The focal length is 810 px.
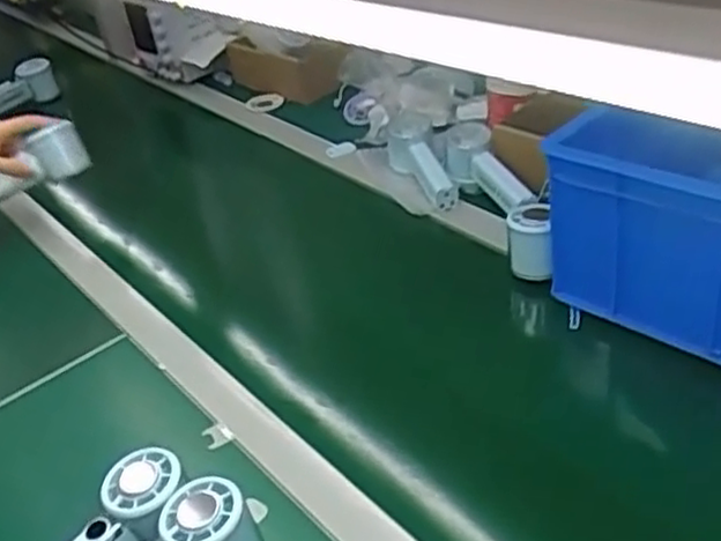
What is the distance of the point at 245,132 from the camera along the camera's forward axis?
50.06 inches

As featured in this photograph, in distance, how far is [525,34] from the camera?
22.8cm

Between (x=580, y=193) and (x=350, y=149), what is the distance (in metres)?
0.425

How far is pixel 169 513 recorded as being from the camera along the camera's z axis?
0.561 m

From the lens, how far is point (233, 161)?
1407 mm

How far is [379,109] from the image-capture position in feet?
3.752

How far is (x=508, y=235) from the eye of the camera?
2.793 ft

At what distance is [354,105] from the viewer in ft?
3.809

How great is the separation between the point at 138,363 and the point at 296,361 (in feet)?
3.520

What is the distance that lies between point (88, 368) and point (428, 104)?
23.55 inches

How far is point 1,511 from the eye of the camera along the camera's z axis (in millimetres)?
744

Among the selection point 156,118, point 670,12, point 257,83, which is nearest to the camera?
point 670,12

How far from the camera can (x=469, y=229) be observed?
0.910 m

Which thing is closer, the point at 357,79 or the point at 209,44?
the point at 357,79

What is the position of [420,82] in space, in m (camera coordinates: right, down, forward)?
(0.083, -0.261, 1.128)

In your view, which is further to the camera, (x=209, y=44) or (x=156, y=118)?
(x=156, y=118)

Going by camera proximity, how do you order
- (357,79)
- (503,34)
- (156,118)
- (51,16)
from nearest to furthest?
(503,34)
(357,79)
(156,118)
(51,16)

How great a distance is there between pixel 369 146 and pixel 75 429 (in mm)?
519

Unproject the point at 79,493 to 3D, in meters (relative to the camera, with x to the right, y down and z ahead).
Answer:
(-0.257, 0.203, 0.754)

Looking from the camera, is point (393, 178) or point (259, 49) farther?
point (259, 49)

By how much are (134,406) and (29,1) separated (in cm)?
128.0

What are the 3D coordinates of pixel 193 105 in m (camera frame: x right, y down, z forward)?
(-0.264, -0.261, 1.302)

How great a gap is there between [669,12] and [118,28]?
135.1 centimetres
